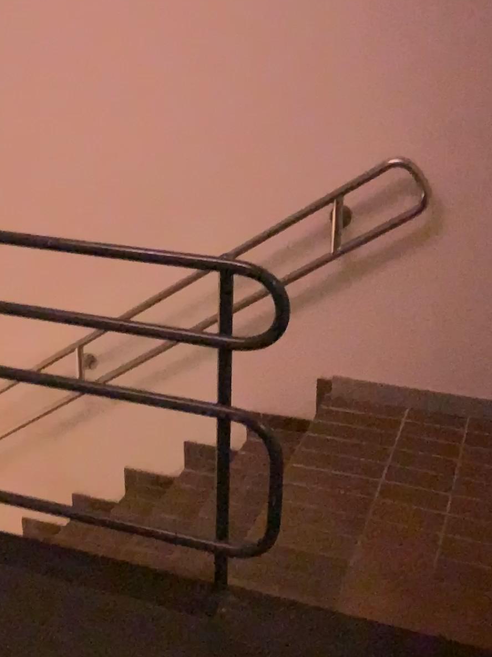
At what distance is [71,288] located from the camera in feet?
11.6

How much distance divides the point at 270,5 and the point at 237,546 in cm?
172

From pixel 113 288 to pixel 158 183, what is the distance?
0.51 metres

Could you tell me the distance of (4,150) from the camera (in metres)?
3.37

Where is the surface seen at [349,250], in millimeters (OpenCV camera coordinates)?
(360, -270, 3088)

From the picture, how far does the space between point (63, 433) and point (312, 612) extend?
1885 mm

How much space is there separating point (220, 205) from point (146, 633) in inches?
62.2

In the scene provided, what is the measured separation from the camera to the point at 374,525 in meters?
2.55

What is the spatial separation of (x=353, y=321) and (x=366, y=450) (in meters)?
0.48

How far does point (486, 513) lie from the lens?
103 inches

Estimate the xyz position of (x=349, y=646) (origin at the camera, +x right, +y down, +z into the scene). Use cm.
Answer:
(24, 74, 210)

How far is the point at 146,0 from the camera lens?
297cm

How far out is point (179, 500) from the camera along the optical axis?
10.8ft

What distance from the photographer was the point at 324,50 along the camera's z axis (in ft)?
9.33

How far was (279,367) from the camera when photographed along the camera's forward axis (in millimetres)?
3374

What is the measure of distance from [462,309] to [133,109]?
1342 millimetres

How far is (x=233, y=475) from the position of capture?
212cm

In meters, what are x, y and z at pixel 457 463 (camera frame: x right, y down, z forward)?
(0.68, 0.43, 2.87)
